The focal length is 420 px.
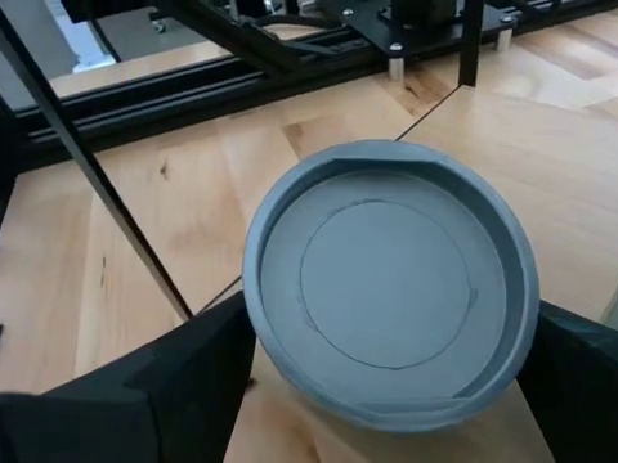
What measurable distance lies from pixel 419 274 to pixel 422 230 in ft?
0.03

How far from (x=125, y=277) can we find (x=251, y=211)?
0.254 ft

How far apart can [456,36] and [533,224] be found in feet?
0.83

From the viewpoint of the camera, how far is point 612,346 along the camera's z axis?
6.7 centimetres

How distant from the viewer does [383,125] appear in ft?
0.98

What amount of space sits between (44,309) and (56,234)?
2.43 inches

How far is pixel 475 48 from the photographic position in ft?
0.72

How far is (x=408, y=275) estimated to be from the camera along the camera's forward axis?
0.09 meters

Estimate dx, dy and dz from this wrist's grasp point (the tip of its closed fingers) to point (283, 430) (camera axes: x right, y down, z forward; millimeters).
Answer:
(-29, 56, 49)

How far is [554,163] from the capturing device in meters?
0.17

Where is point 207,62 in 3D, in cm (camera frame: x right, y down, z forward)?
(-8.7, -14.8, 37.2)

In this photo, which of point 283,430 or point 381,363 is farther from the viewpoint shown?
point 283,430

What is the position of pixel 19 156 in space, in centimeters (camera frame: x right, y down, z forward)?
(-21.3, -5.6, 32.5)

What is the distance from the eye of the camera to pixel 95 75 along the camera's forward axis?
44.0cm

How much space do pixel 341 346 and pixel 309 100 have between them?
0.946 ft

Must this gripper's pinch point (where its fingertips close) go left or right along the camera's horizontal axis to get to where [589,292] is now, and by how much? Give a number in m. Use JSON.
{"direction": "right", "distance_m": 0.068}

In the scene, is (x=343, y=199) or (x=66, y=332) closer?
(x=343, y=199)

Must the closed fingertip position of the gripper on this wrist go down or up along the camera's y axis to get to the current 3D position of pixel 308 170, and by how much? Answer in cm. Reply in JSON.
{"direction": "up", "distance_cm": 3.3}

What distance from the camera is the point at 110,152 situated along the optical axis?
13.12 inches

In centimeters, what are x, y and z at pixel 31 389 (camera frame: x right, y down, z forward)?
(-12.2, 7.0, 19.3)

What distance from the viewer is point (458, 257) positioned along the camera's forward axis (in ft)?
0.30

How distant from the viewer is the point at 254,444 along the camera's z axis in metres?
0.15

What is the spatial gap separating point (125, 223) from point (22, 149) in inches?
10.91

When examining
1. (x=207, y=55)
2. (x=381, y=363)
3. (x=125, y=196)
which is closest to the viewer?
(x=381, y=363)

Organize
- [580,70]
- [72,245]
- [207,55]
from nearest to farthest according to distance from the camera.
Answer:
[72,245] < [580,70] < [207,55]

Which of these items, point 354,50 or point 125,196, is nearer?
point 125,196

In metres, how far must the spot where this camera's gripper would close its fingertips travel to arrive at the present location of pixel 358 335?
0.02
